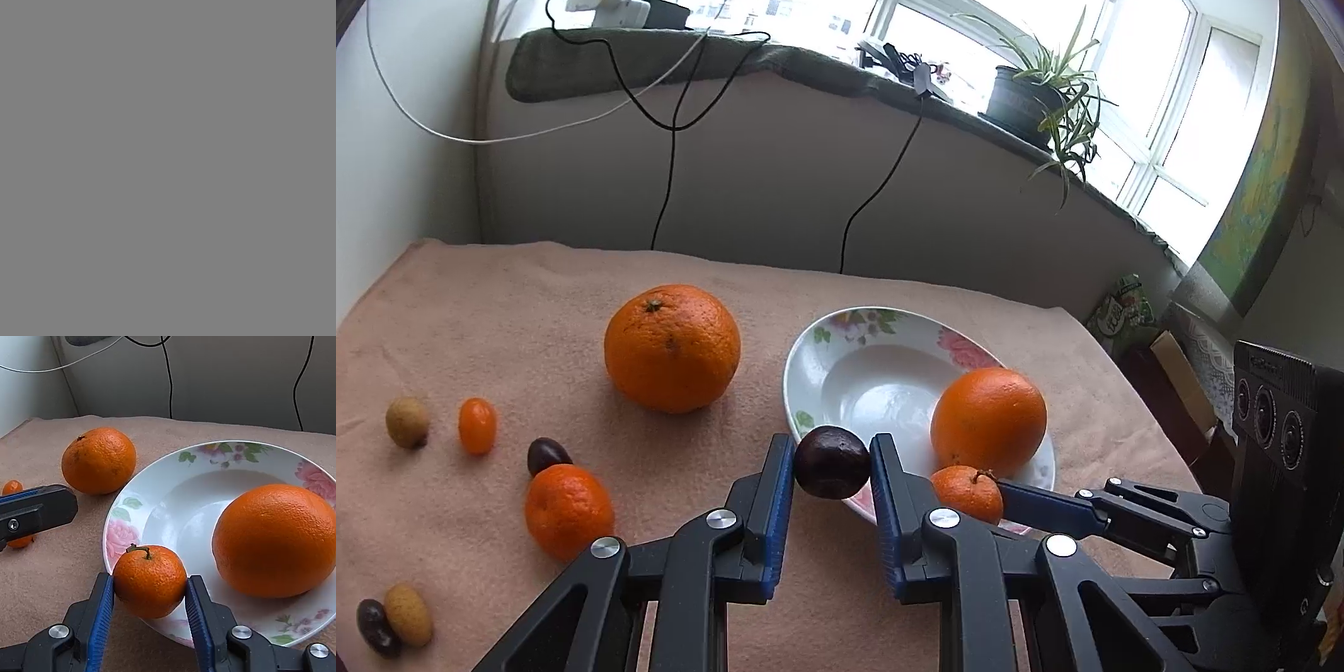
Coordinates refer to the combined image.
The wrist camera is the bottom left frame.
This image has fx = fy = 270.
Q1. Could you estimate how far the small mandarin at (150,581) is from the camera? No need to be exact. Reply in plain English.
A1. Measured from the camera, the small mandarin at (150,581) is 11 centimeters away.

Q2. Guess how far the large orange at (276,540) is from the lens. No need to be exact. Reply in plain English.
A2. The z-distance from the camera to the large orange at (276,540) is 11 centimeters.

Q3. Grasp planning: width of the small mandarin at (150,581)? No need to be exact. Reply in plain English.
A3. The real-world width of the small mandarin at (150,581) is close to 3 centimeters.

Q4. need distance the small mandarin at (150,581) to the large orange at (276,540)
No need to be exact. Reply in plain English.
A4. Between the small mandarin at (150,581) and the large orange at (276,540), the distance is 6 centimeters.

